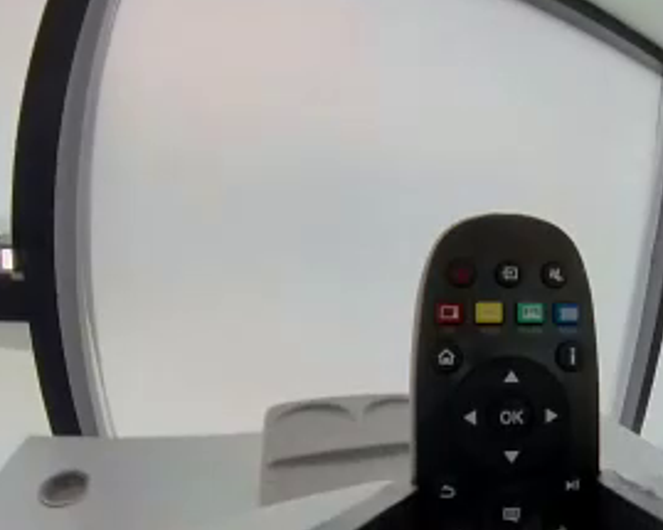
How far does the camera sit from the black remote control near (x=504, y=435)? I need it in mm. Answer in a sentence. In this image, the depth of the black remote control near (x=504, y=435) is roughly 73 millimetres.
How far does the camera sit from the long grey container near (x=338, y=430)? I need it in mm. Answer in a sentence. In this image, the depth of the long grey container near (x=338, y=430) is roughly 368 millimetres.
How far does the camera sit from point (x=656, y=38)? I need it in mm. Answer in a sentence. In this image, the depth of point (x=656, y=38) is roughly 758 millimetres.
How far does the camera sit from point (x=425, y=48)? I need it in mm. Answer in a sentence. In this image, the depth of point (x=425, y=48) is roughly 818 millimetres.
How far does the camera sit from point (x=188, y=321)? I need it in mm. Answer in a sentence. In this image, the depth of point (x=188, y=321) is roughly 846 millimetres.
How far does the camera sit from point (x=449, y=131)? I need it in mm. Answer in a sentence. In this image, the depth of point (x=449, y=131) is roughly 849 millimetres.
